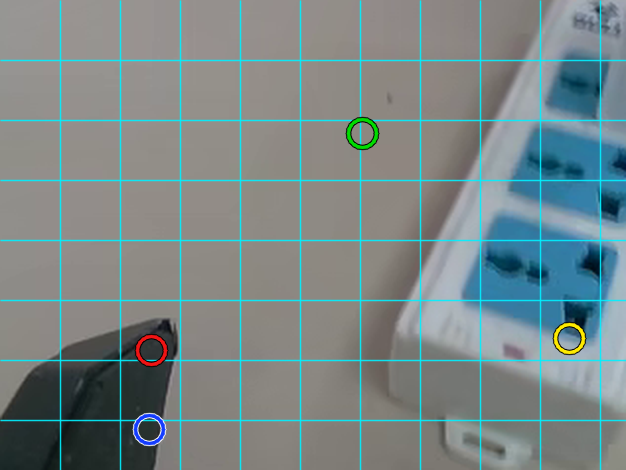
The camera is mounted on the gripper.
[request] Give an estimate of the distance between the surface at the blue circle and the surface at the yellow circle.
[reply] about 119 mm
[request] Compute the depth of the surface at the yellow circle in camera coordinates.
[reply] about 181 mm
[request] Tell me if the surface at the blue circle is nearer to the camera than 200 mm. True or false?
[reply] true
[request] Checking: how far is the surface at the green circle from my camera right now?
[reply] about 285 mm
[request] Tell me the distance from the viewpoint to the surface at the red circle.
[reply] about 96 mm
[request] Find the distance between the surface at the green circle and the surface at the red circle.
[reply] about 199 mm
